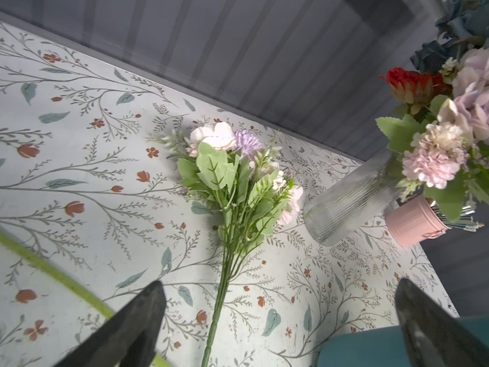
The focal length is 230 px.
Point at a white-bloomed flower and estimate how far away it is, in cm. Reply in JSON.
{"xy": [217, 135], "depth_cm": 27.9}
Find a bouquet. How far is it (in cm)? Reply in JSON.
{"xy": [234, 177], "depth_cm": 29.3}
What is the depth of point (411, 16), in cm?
45.8
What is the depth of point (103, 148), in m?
0.282
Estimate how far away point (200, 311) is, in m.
0.247
